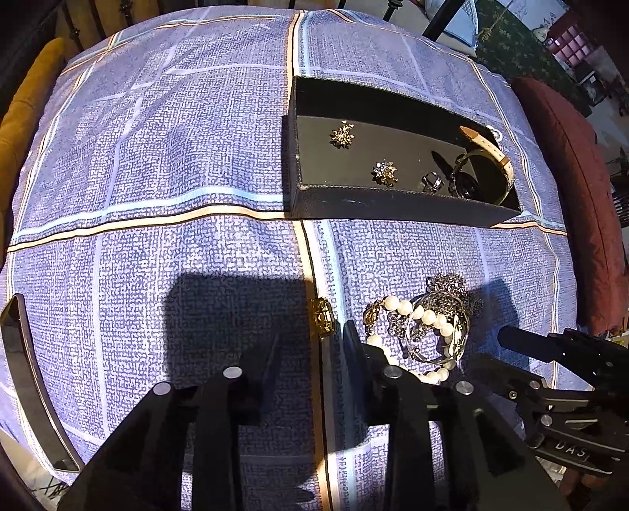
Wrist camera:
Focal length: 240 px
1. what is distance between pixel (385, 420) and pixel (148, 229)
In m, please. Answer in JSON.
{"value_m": 0.166}
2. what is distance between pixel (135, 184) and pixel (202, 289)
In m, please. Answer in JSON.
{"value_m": 0.098}
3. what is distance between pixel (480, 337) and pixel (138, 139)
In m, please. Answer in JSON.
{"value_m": 0.325}
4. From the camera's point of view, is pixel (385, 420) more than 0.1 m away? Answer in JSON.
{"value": false}
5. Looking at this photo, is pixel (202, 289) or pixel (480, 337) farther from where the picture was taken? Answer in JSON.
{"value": "pixel (480, 337)"}
